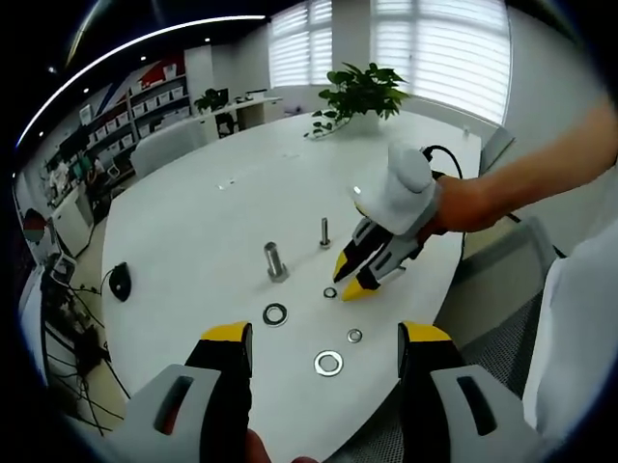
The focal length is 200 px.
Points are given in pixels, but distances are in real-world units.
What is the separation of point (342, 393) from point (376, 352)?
0.227ft

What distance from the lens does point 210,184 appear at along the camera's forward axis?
22.11 inches

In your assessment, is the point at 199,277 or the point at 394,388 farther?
the point at 199,277

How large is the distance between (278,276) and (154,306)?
250 millimetres

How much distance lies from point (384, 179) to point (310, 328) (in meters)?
0.208

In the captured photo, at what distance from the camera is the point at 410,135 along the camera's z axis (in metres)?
0.930

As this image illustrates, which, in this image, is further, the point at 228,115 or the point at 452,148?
the point at 228,115

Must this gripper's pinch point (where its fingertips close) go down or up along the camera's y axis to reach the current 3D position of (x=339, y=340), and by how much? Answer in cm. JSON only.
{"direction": "down", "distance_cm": 7.9}

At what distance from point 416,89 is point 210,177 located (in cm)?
265.8

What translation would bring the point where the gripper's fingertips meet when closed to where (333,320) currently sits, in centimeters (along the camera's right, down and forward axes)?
(1.5, 5.8, 14.8)

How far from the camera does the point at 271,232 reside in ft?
1.289

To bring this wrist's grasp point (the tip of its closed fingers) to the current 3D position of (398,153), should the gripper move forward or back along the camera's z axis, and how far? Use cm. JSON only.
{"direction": "forward", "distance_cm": 2.7}

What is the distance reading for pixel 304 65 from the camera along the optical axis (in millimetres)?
2784

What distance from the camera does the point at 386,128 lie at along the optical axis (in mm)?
1008

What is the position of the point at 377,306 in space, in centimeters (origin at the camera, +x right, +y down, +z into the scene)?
(8.2, 10.2, 27.6)

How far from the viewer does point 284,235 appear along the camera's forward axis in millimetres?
387

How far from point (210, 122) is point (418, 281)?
3.033 metres

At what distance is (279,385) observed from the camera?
197 millimetres

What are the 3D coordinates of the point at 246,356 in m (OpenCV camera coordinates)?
(-0.035, 0.057, 0.080)

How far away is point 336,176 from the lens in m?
0.557

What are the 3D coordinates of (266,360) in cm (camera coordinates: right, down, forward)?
(-7.0, 16.0, 22.1)

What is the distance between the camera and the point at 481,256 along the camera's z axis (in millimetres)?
331

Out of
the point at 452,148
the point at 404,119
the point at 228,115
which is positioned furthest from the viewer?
the point at 228,115

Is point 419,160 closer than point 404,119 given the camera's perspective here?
Yes

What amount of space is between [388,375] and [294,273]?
210 millimetres

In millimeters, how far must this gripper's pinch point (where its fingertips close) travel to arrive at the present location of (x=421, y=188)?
125

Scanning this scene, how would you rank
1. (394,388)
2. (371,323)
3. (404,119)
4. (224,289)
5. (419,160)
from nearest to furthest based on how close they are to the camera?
(419,160) → (394,388) → (371,323) → (224,289) → (404,119)
